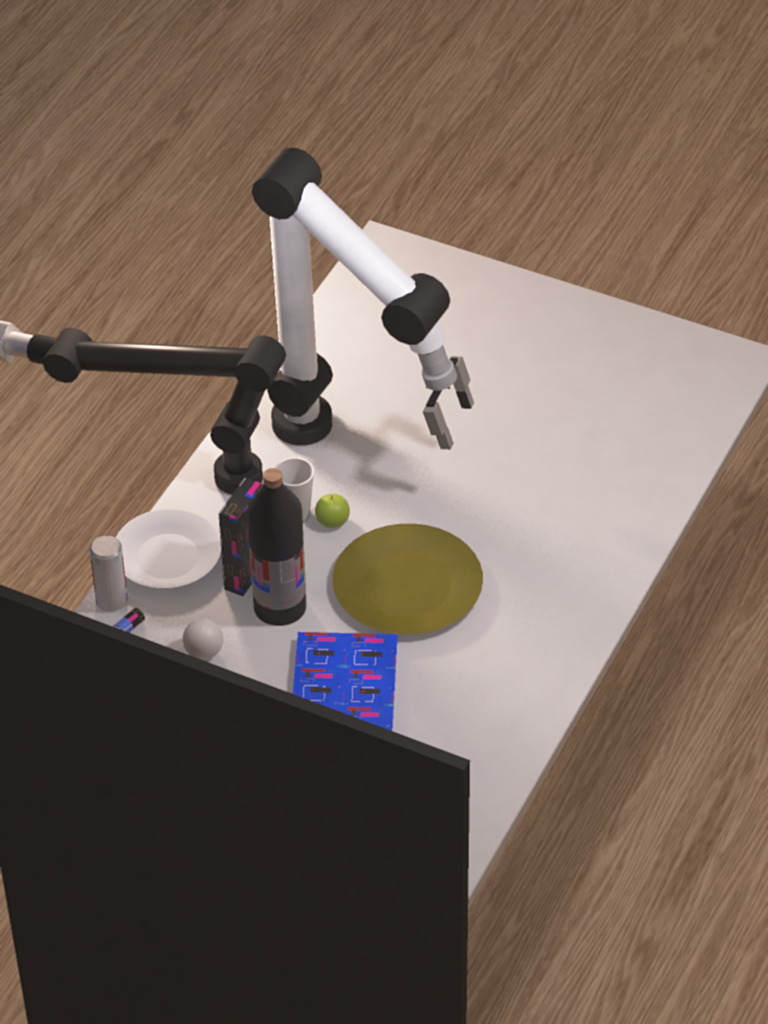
camera to the battery at pixel x=130, y=620 distance pls
Answer: 4.9 m
So how far away from us is the plate at pixel x=407, y=579 in this picture?
Answer: 4.9 m
How far would I have to move to get from the spot at pixel x=227, y=388 to the spot at pixel x=492, y=511 in a straight line?
Answer: 1.6 m
closer one? the spot at pixel x=227, y=388 / the can at pixel x=108, y=573
Answer: The can at pixel x=108, y=573
Looking at this photo, what's the depth of the box at pixel x=237, y=538?
Answer: 4.8 m
how far away is the spot at pixel x=327, y=385 from the camera in this shot
Answer: 5.1 m
If I'm looking through this camera, how far away is the spot at pixel x=203, y=555?
Answer: 5.0 m
